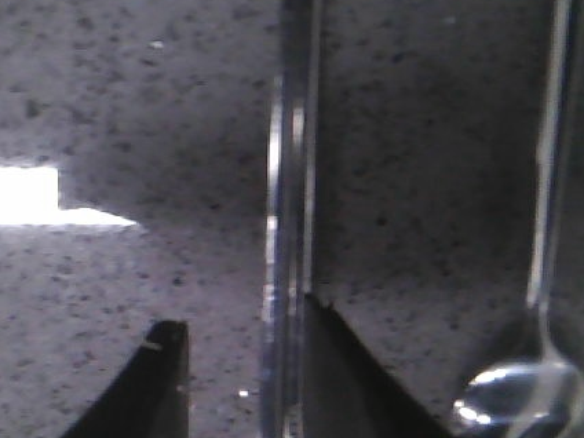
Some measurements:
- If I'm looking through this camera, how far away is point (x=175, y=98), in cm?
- 16.6 cm.
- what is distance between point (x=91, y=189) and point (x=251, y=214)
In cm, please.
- 4.1 cm.
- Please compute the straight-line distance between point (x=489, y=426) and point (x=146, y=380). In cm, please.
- 13.3 cm.
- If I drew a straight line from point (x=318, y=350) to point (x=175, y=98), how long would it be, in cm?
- 8.7 cm.
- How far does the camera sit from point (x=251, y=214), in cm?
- 17.5 cm.
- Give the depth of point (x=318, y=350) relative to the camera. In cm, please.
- 10.2 cm.
